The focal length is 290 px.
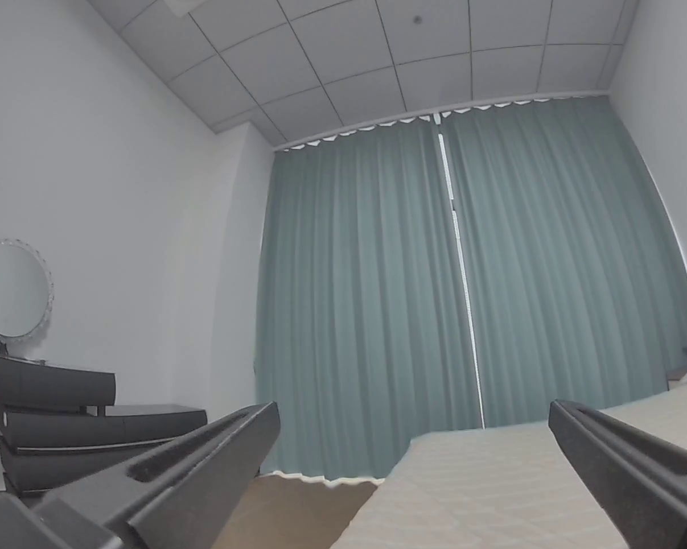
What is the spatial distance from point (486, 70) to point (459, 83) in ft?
0.840

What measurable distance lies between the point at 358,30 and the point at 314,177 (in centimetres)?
129.6

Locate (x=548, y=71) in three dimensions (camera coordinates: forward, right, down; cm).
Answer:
(171.7, 159.5, -169.8)

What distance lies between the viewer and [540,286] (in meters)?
1.625

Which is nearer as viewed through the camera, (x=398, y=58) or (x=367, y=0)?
(x=367, y=0)

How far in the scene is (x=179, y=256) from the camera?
224.5 centimetres

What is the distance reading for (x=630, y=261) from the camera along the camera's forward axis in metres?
1.398

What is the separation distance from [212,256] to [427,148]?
1.892 m

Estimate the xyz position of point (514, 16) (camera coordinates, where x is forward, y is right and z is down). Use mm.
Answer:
(1360, 1068, -1792)

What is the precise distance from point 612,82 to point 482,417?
2986mm

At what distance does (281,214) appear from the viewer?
266.2 cm

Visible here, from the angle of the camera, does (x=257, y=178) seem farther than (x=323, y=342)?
Yes

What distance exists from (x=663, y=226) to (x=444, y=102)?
82.08 inches

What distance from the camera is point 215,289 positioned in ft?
6.789

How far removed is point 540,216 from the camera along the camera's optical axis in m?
1.741

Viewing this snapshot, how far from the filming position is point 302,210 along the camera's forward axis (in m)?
2.577

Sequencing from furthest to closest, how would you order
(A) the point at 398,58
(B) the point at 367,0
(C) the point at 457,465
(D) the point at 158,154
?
(D) the point at 158,154
(A) the point at 398,58
(B) the point at 367,0
(C) the point at 457,465

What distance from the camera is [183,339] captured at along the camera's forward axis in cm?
206.0

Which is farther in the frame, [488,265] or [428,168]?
[428,168]

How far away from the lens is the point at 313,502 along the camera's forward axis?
1.533 m

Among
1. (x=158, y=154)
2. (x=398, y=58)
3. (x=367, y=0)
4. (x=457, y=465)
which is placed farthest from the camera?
(x=158, y=154)

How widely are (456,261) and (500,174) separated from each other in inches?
31.01

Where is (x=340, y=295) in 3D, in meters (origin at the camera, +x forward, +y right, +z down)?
(2.183, -0.024, 0.154)
